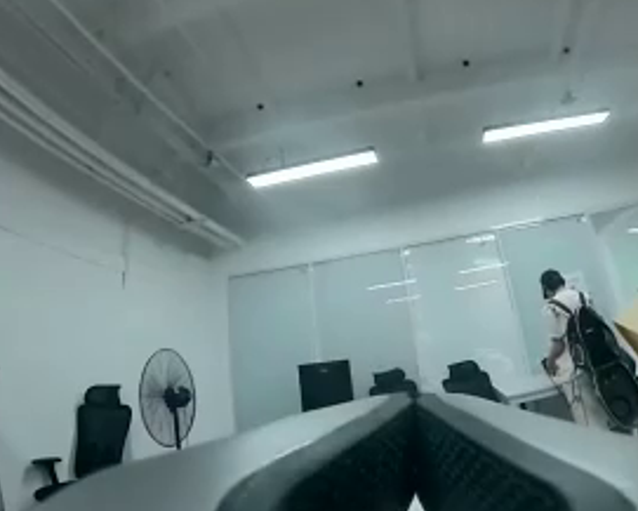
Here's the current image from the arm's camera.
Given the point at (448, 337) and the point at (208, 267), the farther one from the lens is the point at (208, 267).
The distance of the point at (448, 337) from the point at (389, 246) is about 1.31 m.
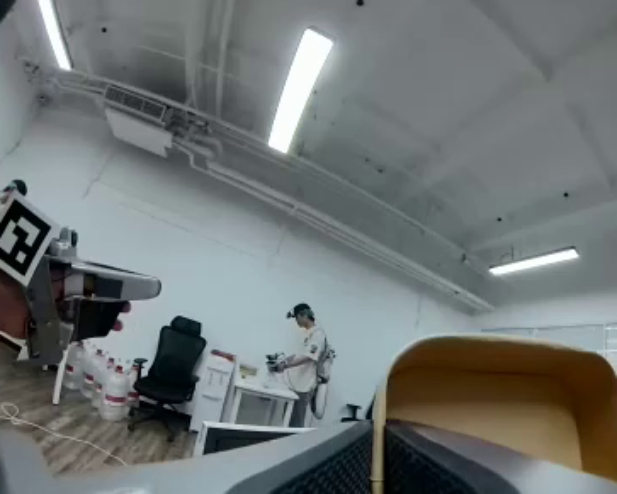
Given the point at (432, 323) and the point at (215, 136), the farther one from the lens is the point at (432, 323).
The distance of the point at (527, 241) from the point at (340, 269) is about 3.22 m.
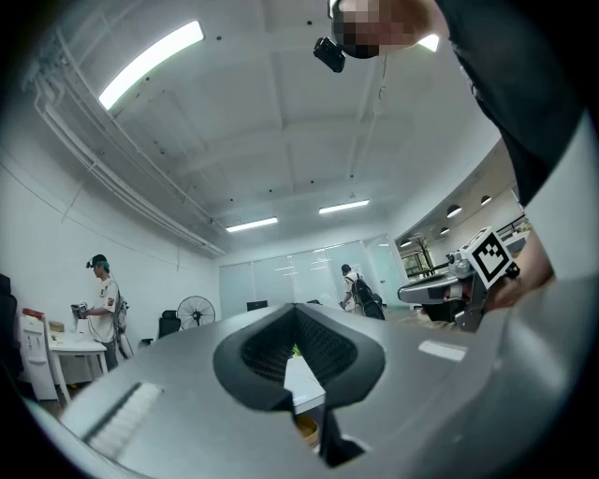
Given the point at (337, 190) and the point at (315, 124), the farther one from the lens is the point at (337, 190).
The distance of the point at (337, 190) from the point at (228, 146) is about 3.14 m.
